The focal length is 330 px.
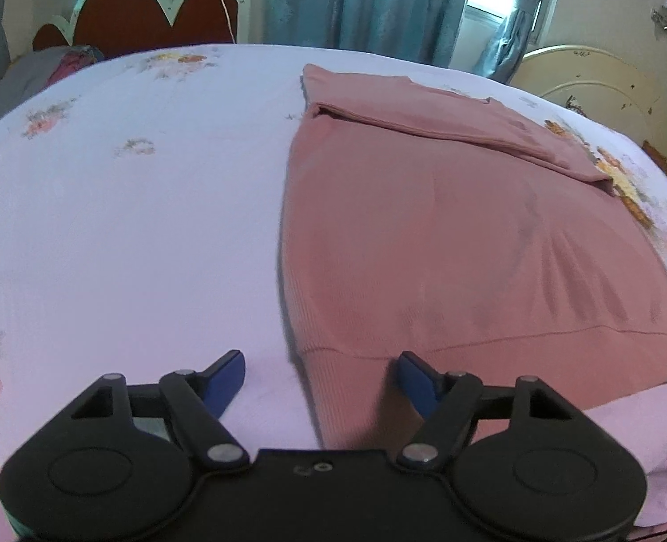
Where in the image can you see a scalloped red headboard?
(153,19)

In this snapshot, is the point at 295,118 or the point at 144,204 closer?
the point at 144,204

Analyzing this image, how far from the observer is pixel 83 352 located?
13.4 cm

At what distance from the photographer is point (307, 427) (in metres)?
0.135

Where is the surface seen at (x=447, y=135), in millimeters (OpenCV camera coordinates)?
(135, -161, 350)

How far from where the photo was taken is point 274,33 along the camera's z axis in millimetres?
1204

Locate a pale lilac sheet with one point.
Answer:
[131, 245]

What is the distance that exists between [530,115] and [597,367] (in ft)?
1.943

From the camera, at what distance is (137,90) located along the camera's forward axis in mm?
371

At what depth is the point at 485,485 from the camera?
0.154 feet

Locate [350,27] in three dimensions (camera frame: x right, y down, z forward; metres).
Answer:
(0.084, -1.102, 1.196)

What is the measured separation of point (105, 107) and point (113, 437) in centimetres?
45.3

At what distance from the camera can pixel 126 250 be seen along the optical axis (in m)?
0.181

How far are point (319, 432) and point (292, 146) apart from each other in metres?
0.231

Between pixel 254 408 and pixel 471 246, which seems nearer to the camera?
pixel 254 408

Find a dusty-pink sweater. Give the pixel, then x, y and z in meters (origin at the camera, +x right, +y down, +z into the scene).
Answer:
(442, 245), at (0.076, -0.018, 0.219)

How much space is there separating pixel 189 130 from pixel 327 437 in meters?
0.309

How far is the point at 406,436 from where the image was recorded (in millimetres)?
137

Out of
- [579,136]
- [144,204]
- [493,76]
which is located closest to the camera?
[144,204]

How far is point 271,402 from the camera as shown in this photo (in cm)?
14.0
